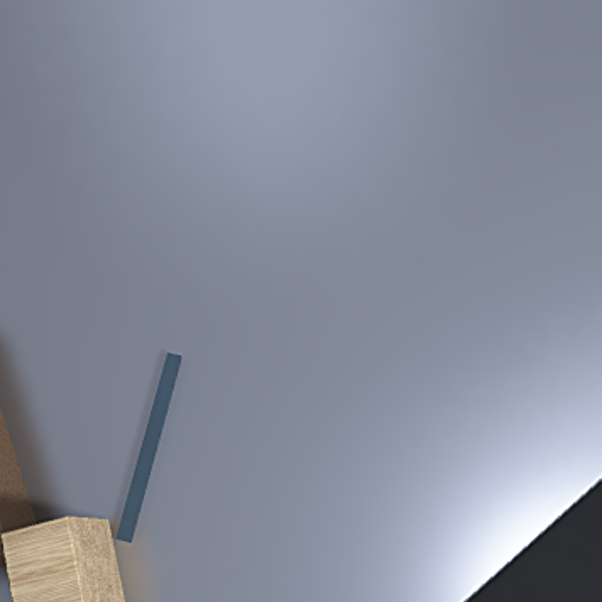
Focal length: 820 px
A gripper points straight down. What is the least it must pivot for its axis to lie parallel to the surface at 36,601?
90°
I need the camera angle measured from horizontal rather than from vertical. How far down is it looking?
74°
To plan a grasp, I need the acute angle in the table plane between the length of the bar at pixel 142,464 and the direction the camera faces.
11°
